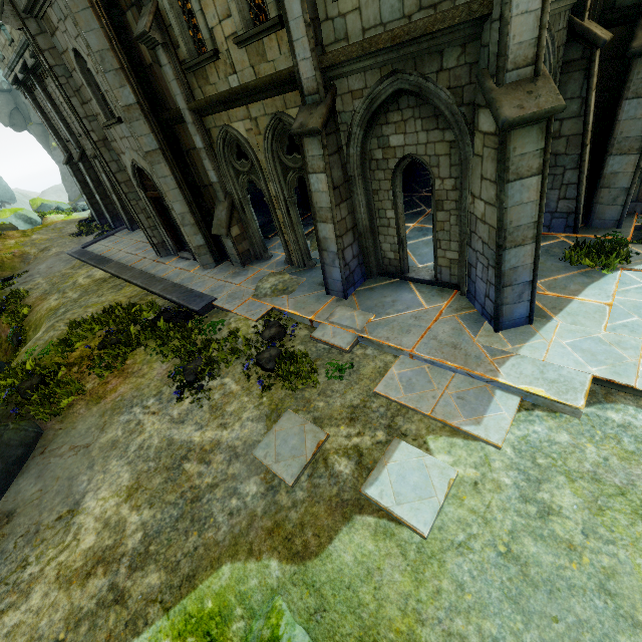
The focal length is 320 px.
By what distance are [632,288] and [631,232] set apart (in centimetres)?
240

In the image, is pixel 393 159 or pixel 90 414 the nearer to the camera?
pixel 393 159

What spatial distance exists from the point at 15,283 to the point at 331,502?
2084cm

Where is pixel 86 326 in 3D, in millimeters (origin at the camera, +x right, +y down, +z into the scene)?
(-7268, 171, 9961)

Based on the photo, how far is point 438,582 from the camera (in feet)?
12.3

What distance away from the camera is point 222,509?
206 inches

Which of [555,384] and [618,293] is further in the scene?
[618,293]

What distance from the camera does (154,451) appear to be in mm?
6500

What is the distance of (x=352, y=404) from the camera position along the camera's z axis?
19.6ft

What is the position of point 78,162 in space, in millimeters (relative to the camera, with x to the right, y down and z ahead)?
(-15129, -9929, 20047)

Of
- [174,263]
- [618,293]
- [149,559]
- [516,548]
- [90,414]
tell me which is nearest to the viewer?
[516,548]

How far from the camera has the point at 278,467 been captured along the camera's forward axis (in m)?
5.29

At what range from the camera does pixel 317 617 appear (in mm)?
3809

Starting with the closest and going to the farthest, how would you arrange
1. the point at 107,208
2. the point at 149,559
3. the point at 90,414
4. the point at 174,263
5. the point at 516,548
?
the point at 516,548 → the point at 149,559 → the point at 90,414 → the point at 174,263 → the point at 107,208

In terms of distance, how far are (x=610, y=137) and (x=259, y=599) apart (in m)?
11.2

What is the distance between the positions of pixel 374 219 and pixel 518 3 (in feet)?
14.0

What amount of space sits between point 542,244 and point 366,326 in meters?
5.14

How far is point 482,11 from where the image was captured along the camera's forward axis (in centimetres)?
420

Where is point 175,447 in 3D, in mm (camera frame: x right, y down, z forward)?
(-2934, 2551, 6453)

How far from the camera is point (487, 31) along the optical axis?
4.34 meters

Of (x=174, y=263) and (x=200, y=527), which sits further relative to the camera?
(x=174, y=263)

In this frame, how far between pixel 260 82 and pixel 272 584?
9.15 meters

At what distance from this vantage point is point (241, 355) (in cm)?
789
